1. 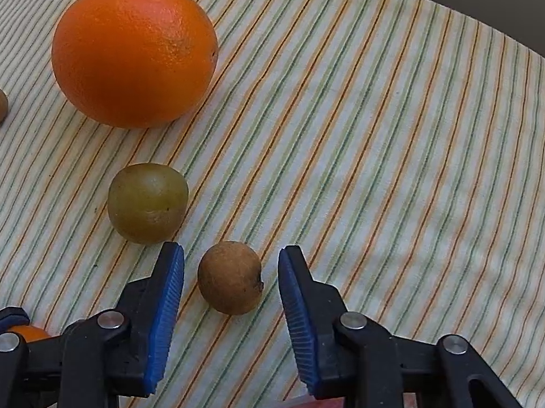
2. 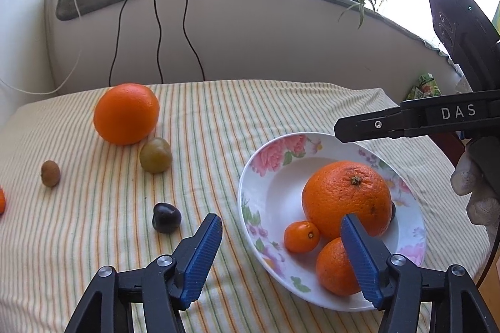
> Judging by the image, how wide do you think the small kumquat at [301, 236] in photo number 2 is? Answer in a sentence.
The real width of the small kumquat at [301, 236] in photo number 2 is roughly 2.7cm.
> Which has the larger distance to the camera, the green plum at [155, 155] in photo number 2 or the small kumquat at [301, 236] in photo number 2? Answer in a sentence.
Of the green plum at [155, 155] in photo number 2 and the small kumquat at [301, 236] in photo number 2, the one with the larger depth is the green plum.
